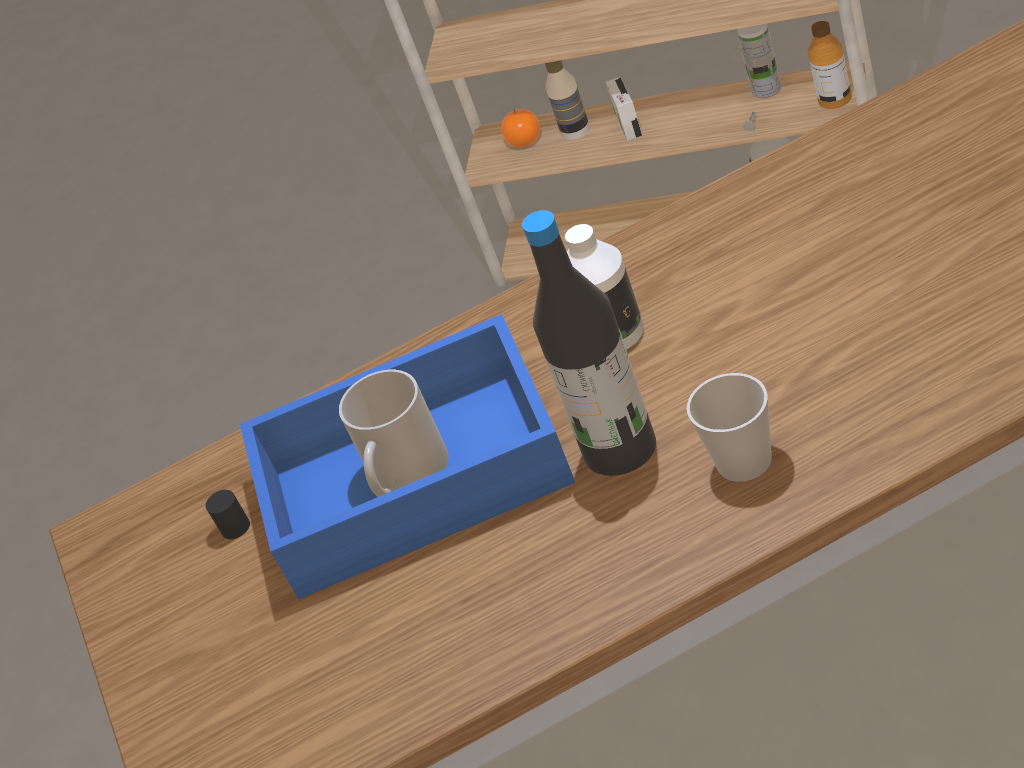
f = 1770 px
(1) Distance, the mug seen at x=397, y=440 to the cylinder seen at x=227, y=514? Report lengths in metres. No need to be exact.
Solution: 0.2 m
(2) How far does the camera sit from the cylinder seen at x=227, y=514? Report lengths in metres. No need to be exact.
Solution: 1.8 m
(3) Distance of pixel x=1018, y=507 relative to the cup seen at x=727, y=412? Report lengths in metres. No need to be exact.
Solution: 1.1 m
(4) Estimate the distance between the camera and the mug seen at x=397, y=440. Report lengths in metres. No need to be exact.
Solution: 1.8 m
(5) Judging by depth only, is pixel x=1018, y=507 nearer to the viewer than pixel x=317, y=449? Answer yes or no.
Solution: no
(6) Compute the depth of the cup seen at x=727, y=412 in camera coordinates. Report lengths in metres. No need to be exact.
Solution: 1.7 m
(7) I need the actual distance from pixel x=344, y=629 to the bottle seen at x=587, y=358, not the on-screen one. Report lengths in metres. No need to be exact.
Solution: 0.4 m
